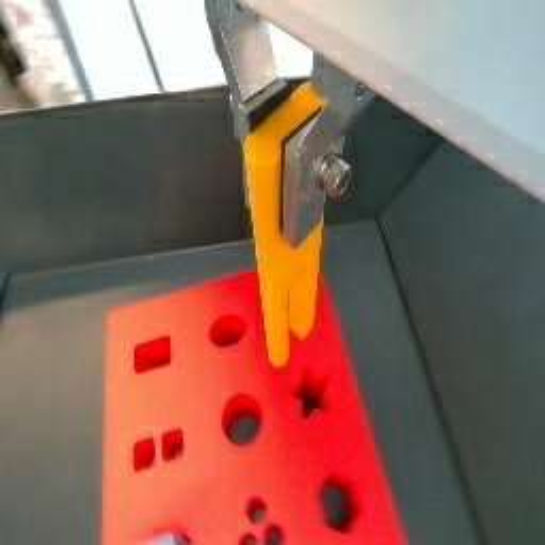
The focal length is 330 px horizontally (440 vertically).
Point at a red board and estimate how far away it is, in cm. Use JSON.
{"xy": [190, 380], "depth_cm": 31.4}
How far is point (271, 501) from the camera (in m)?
0.270
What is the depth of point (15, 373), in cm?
36.7
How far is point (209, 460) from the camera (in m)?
0.283
